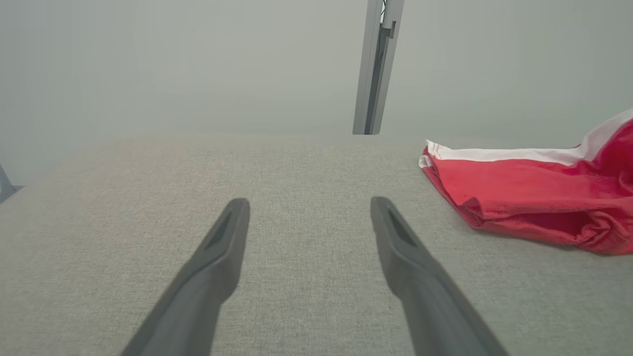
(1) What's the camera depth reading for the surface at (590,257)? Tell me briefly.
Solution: Roughly 24.5 cm.
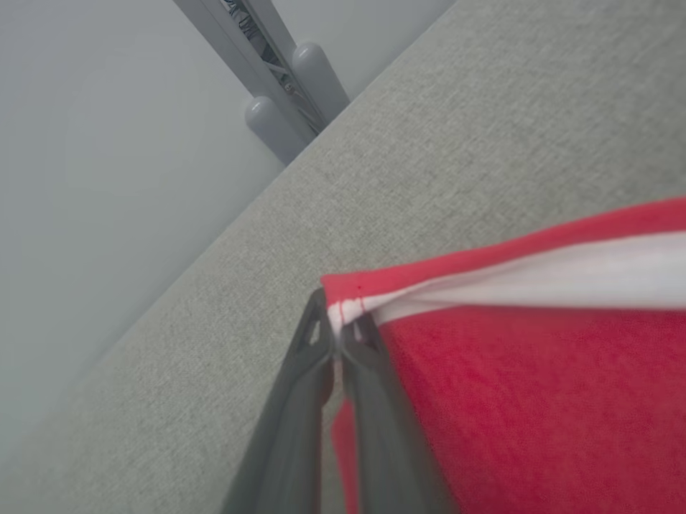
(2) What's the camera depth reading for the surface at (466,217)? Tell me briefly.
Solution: Roughly 10.5 cm.
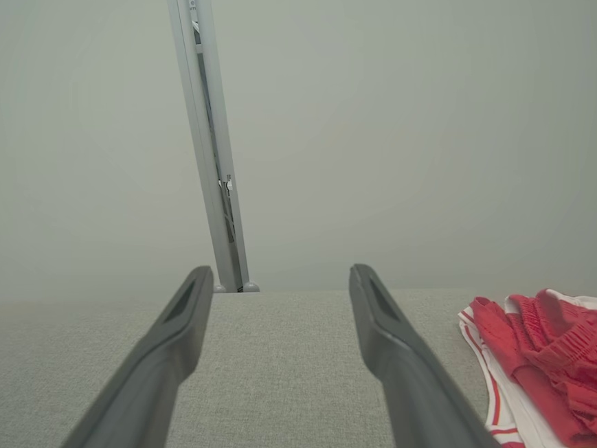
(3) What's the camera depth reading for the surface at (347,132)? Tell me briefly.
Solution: Roughly 68.0 cm.
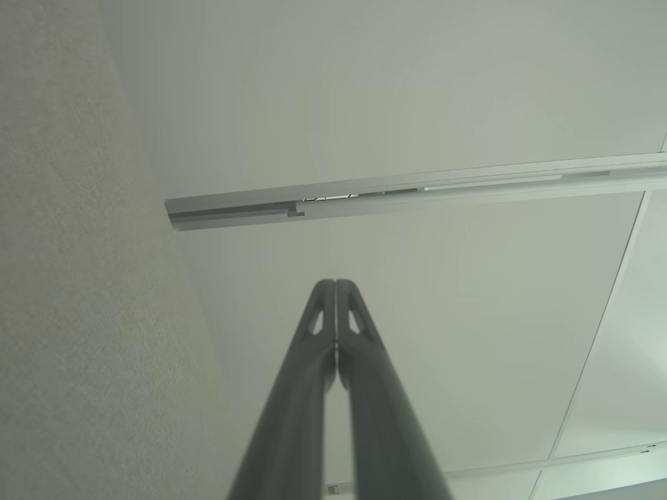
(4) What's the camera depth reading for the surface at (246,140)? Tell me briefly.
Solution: Roughly 61.6 cm.
